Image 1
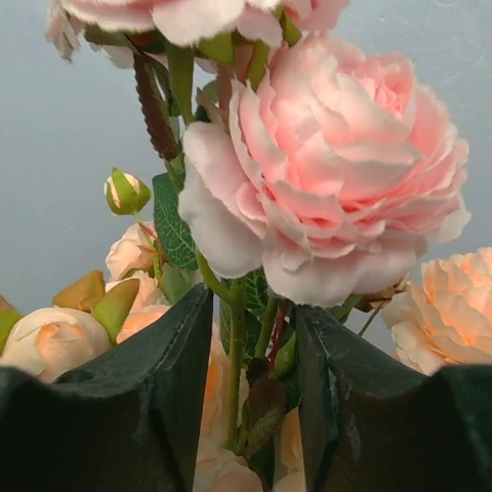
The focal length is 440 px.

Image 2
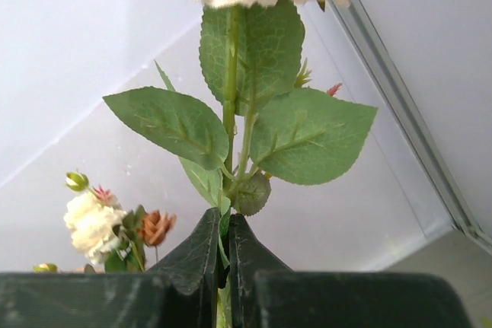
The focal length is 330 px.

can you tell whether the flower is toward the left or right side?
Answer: Left.
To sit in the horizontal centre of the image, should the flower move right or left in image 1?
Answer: Left.
